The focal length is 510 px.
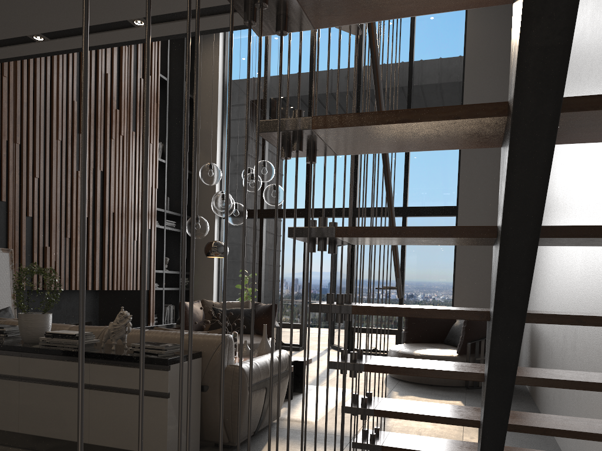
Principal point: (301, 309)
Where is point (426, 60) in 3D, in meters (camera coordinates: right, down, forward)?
(2.06, -4.08, 8.45)

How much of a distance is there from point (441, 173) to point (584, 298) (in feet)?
18.3

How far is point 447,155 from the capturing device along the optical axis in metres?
8.40

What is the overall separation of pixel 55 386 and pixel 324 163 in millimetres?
2668

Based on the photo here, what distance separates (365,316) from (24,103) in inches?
228

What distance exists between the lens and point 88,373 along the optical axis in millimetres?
3255

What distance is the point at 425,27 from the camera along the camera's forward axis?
844 centimetres

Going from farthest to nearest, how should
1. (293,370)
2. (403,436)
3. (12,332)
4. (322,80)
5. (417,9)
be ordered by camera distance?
(322,80)
(293,370)
(12,332)
(403,436)
(417,9)

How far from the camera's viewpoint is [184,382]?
10.6 ft

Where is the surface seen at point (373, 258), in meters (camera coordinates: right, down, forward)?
(1.24, -0.87, 8.84)

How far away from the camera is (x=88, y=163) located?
6.72 m

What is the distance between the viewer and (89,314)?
24.6 ft

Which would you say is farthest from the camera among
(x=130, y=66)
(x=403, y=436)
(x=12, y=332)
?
(x=130, y=66)

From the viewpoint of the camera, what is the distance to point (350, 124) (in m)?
1.14

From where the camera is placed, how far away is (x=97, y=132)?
22.4ft

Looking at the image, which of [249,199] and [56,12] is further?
[249,199]

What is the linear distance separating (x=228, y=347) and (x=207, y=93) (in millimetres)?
7391

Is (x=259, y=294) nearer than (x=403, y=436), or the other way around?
(x=403, y=436)

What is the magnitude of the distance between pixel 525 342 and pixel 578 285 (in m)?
3.46

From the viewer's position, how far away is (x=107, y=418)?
3.22 m

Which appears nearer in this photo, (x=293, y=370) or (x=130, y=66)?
(x=293, y=370)

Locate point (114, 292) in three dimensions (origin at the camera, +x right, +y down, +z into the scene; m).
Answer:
(-2.82, -0.25, 7.77)

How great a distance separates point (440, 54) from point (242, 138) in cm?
368
